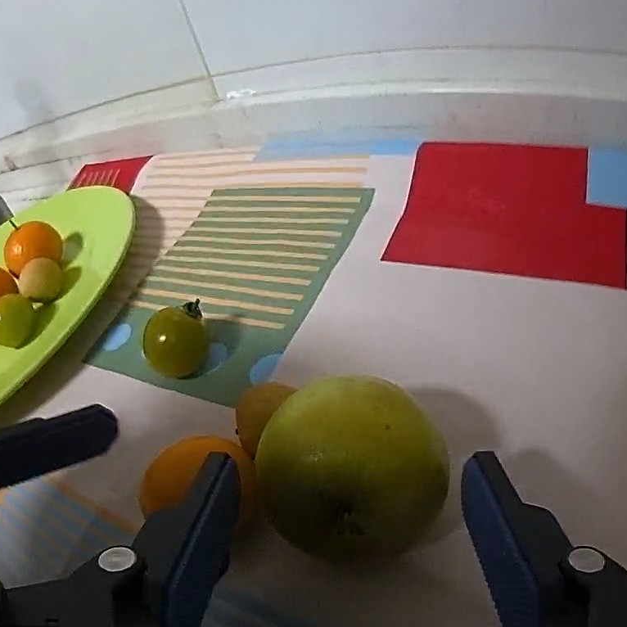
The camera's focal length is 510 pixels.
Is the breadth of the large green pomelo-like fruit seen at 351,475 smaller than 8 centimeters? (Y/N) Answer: Y.
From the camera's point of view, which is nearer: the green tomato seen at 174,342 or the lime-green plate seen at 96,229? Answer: The green tomato.
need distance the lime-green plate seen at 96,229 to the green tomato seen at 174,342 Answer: About 15.0 centimeters.
